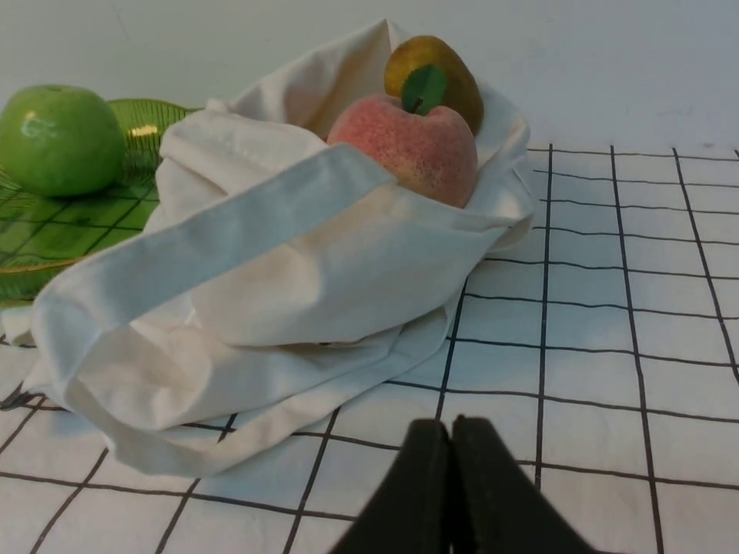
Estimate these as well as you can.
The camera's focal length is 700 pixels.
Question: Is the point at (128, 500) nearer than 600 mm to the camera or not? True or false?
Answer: True

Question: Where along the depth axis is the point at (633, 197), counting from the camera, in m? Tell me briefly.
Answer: Relative to the camera, the point at (633, 197) sits at a depth of 0.487 m.

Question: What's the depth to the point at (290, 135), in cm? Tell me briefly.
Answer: The distance between the lens and the point at (290, 135) is 32.9 cm.

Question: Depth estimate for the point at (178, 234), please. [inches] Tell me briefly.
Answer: From the lens, the point at (178, 234) is about 9.8 in away.

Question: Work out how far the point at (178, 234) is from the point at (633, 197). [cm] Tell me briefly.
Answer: The distance of the point at (178, 234) from the point at (633, 197) is about 34.9 cm.

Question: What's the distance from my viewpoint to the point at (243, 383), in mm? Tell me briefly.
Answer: The distance between the lens and the point at (243, 383) is 335 mm.

